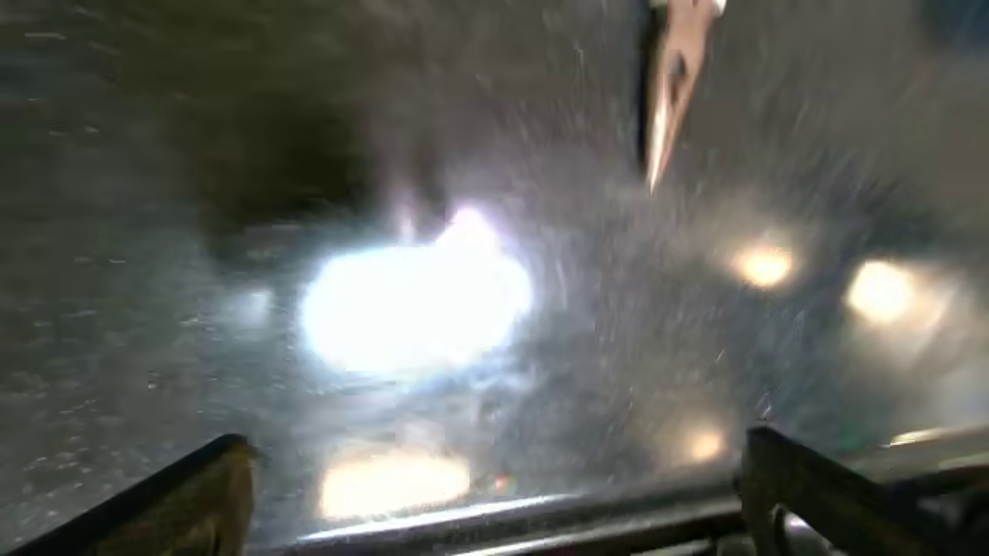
Operator: How far to the left or right of where the gripper is pointing is the slim metal wrench, in cm? Tell me briefly.
Robot: It comes to 6.3 centimeters to the right.
Operator: How much does the wrist need to advance for the fingertips to be even with the slim metal wrench, in cm? Tell me briefly.
Robot: Roughly 13.7 centimeters ahead of the tips.
Operator: on the wrist cam picture how far up or down is the slim metal wrench from where the fingers aim
Use cm. Tell me briefly.
Robot: I'd say 6.4 centimeters up.
